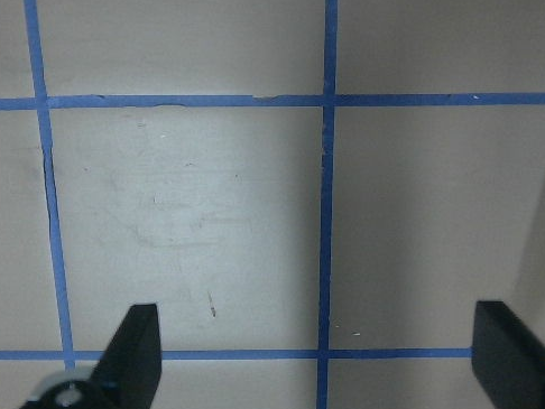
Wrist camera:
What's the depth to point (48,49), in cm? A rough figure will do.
About 42 centimeters.
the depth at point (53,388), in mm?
About 101 millimeters.
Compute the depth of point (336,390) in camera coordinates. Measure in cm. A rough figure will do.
About 51 centimeters.
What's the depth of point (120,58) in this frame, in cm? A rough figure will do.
About 42 centimeters.
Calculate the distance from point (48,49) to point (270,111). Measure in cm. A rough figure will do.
About 19 centimeters.
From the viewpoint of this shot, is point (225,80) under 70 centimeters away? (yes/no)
Yes.
